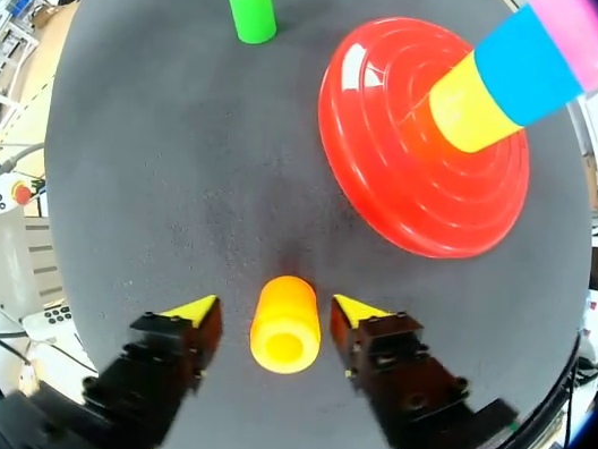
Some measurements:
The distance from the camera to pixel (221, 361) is 0.131 m.
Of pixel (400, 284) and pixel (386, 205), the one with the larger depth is pixel (400, 284).
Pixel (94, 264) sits 0.130 m from the camera.
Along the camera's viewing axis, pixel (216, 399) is 0.131 m out.
